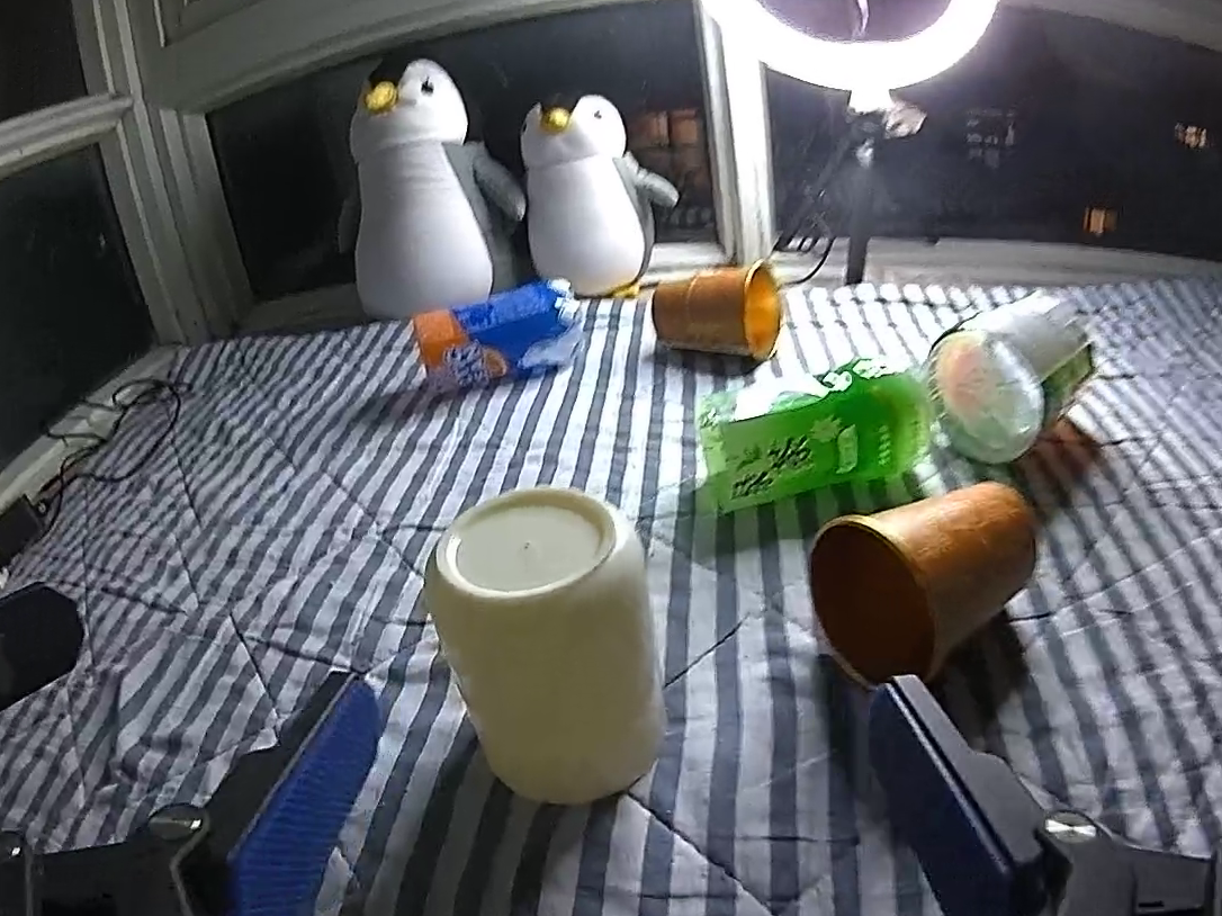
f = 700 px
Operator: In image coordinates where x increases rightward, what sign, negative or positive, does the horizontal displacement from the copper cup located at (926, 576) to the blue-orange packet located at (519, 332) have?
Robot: negative
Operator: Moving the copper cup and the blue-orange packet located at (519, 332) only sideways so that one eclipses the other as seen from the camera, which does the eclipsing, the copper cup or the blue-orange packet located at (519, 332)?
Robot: the copper cup
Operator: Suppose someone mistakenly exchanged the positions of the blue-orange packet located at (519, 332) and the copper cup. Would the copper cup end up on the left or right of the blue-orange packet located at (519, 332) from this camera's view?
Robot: left
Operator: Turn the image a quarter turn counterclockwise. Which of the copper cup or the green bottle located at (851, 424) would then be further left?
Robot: the green bottle
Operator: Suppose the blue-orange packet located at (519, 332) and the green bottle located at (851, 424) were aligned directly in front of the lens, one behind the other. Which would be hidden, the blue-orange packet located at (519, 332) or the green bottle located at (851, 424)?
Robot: the blue-orange packet
